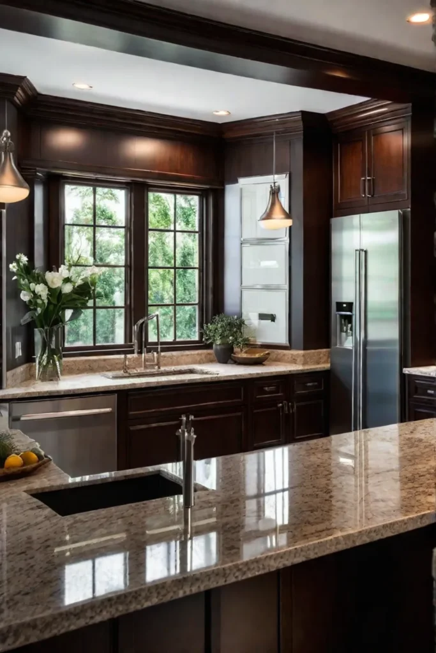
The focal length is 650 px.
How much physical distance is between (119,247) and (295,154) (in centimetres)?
154

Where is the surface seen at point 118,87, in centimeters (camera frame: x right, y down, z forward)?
(-66, -158, 432)

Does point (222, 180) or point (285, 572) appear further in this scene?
point (222, 180)

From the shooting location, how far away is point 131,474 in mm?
2205

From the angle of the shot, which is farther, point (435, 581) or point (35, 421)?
point (35, 421)

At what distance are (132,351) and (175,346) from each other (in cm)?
37

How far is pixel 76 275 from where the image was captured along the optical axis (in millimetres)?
4297

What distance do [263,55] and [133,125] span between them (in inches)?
71.2

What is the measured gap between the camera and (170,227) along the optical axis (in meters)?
5.30

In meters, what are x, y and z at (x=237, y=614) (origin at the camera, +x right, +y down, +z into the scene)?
(0.05, 0.72, 1.62)

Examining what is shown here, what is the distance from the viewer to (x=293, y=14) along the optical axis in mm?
3113

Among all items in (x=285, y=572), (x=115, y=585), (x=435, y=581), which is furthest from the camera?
(x=285, y=572)

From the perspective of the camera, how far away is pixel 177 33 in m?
3.05

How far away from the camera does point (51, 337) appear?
429cm

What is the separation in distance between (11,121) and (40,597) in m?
3.56

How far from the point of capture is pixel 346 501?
1852mm

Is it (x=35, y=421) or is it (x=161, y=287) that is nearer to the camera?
(x=35, y=421)

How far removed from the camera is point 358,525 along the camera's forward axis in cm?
165

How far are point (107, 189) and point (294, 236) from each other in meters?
1.49

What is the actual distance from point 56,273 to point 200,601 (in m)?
2.97

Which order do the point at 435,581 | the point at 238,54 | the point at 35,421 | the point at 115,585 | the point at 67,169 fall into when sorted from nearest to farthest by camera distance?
the point at 435,581
the point at 115,585
the point at 238,54
the point at 35,421
the point at 67,169

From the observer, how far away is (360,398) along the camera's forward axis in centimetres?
476

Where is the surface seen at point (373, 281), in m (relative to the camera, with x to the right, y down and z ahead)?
(1.11, -0.32, 4.66)
